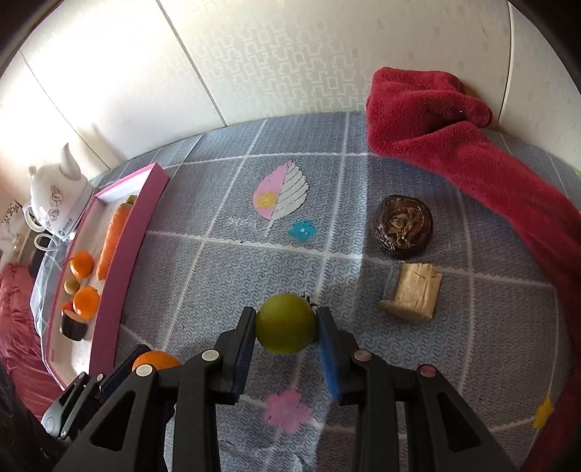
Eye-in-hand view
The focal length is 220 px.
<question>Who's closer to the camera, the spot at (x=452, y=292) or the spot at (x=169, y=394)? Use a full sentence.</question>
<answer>Of the two, the spot at (x=452, y=292) and the spot at (x=169, y=394), the one nearest the camera is the spot at (x=169, y=394).</answer>
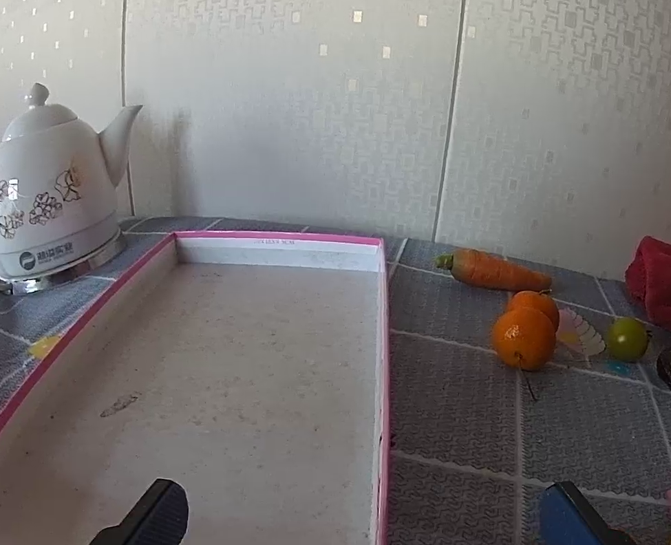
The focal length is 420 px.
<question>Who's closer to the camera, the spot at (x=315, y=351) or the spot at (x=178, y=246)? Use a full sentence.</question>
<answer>Of the two, the spot at (x=315, y=351) and the spot at (x=178, y=246), the one nearest the camera is the spot at (x=315, y=351).</answer>
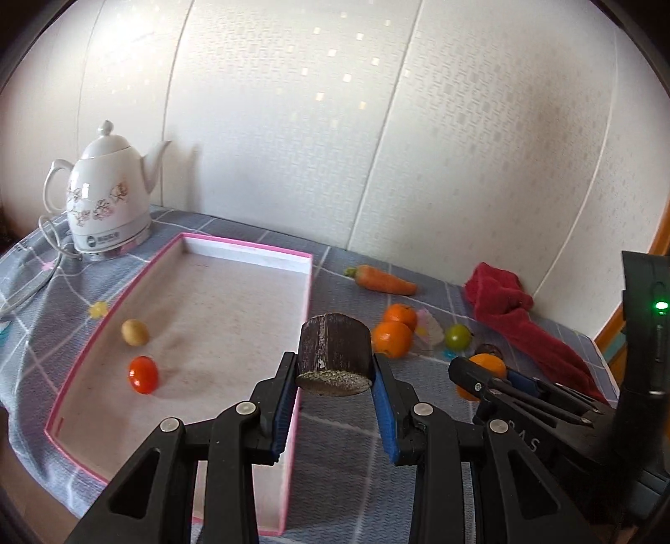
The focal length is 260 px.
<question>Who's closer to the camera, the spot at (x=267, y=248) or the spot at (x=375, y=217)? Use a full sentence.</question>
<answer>Of the two, the spot at (x=267, y=248) and the spot at (x=375, y=217), the one nearest the camera is the spot at (x=267, y=248).</answer>
